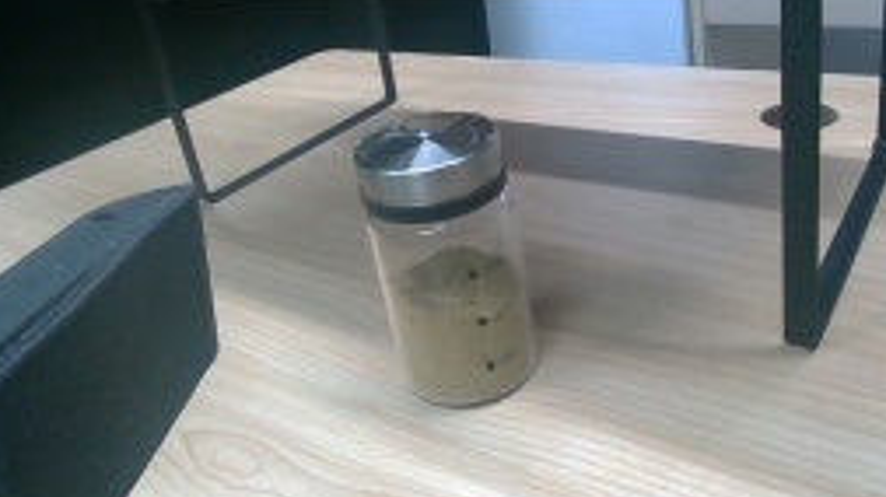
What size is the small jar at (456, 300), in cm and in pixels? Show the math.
Actual span: about 14.7 cm
Edge pixels: (421, 118), (476, 403)
Span in the image = sqrt((476 - 421)^2 + (403 - 118)^2) = 290 px
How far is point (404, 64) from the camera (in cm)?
99.4
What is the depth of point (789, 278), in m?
0.379
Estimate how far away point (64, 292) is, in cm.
7.3
